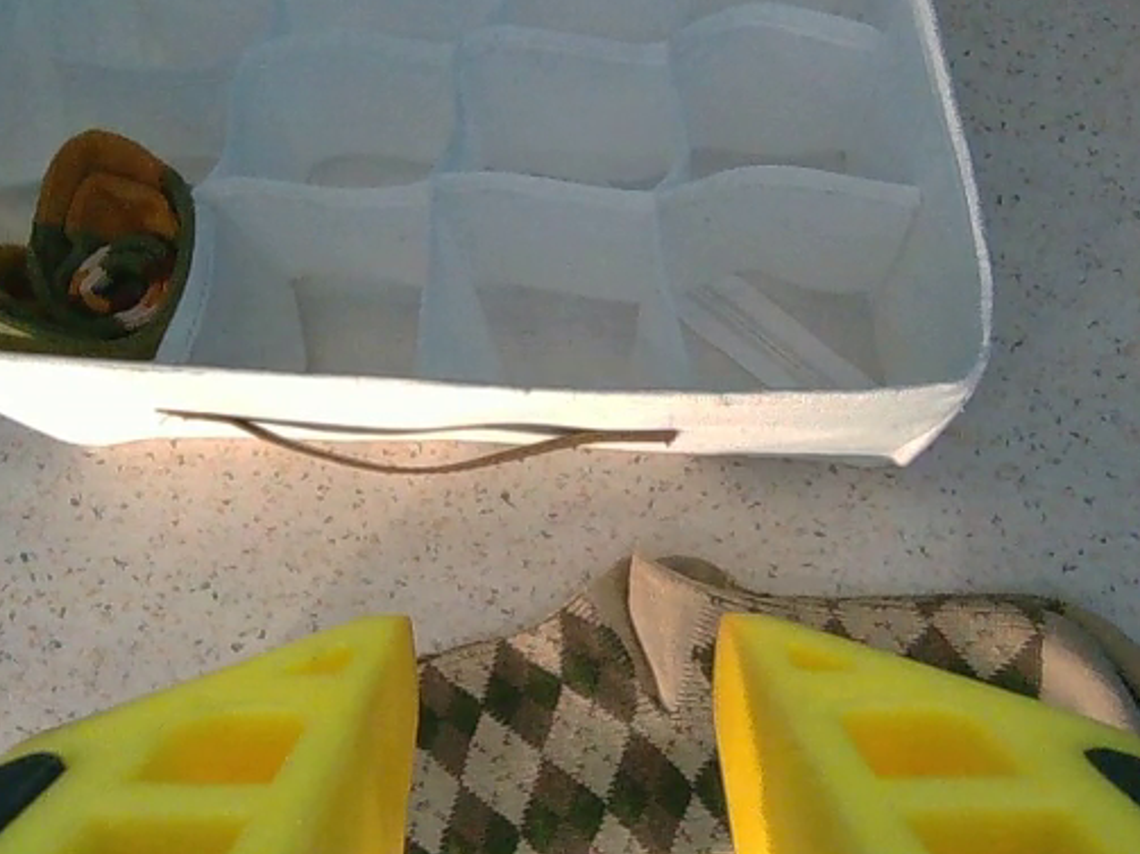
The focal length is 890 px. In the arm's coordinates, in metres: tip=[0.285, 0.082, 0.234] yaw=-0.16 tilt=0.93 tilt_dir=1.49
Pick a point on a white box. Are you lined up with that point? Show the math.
White box: at (912, 121)
Where the gripper would land if lowered vertically: (632, 739)
Error right in the picture ≈ 0.098 m
Error up in the picture ≈ 0.171 m
Picture right, in the arm's axes = (cos(yaw), sin(yaw)) = (cos(-0.16), sin(-0.16)) = (0.987, -0.159)
Picture up, in the arm's axes = (-sin(yaw), cos(yaw)) = (0.159, 0.987)
Move = error right × picture right + error up × picture up = 0.098 × (0.987, -0.159) + 0.171 × (0.159, 0.987) = (0.124, 0.153) m
New position = tip + move = (0.285, 0.082) + (0.124, 0.153) = (0.409, 0.235) m
Distance to move = √(0.124² + 0.153²) = 0.197 m
Lined up (within 0.02 m)? 0.197 ≥ 0.02, so no
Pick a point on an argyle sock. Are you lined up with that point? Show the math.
Argyle sock: at (581, 735)
Where the gripper would land if lowered vertically: (632, 739)
Error right in the picture ≈ -0.015 m
Error up in the picture ≈ 0.002 m
Picture right, in the arm's axes = (cos(yaw), sin(yaw)) = (cos(-0.16), sin(-0.16)) = (0.987, -0.159)
Picture up, in the arm's axes = (-sin(yaw), cos(yaw)) = (0.159, 0.987)
Move = error right × picture right + error up × picture up = -0.015 × (0.987, -0.159) + 0.002 × (0.159, 0.987) = (-0.014, 0.004) m
New position = tip + move = (0.285, 0.082) + (-0.014, 0.004) = (0.271, 0.086) m
Distance to move = √((-0.014)² + 0.004²) = 0.015 m
Lined up (within 0.02 m)? 0.015 < 0.02, so yes
